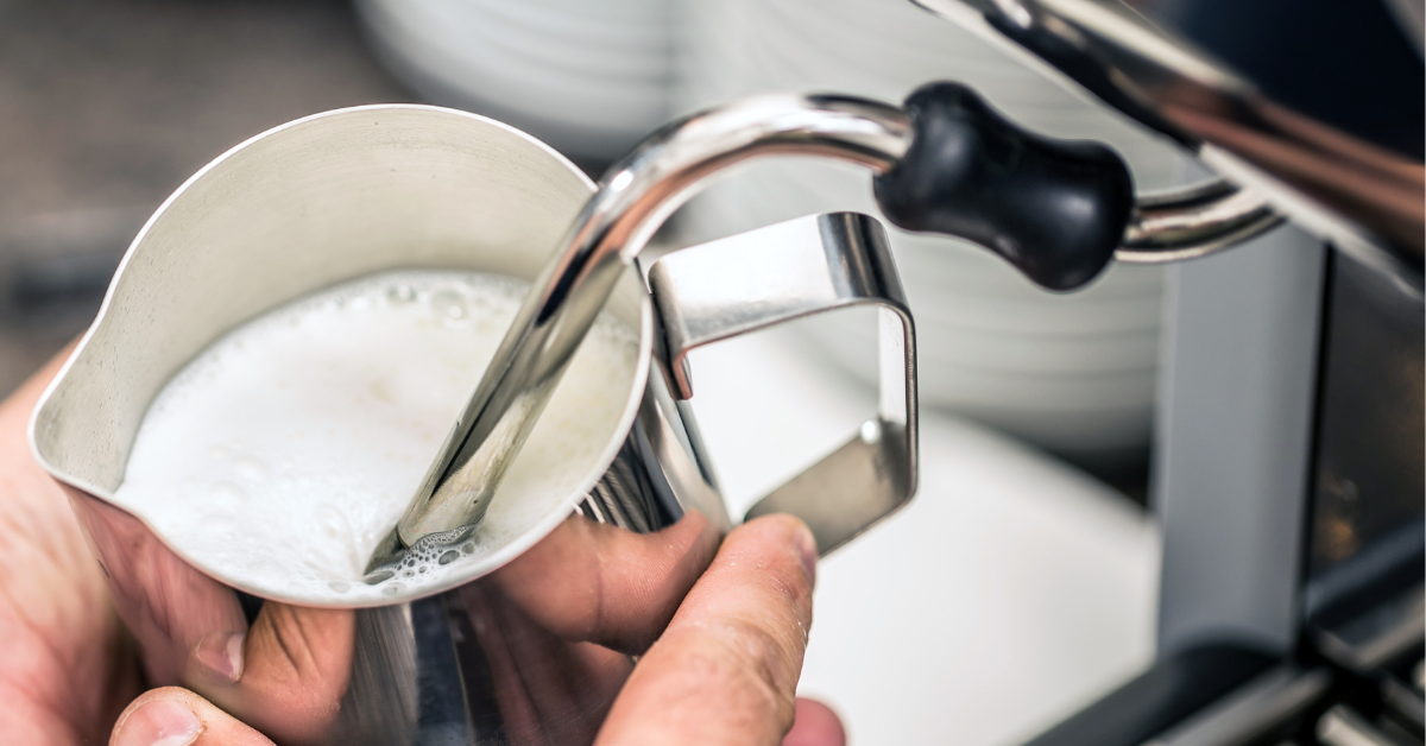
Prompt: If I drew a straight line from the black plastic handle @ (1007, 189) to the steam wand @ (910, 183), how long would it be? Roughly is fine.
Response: 15 millimetres

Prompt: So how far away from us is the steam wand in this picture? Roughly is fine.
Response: 258 millimetres

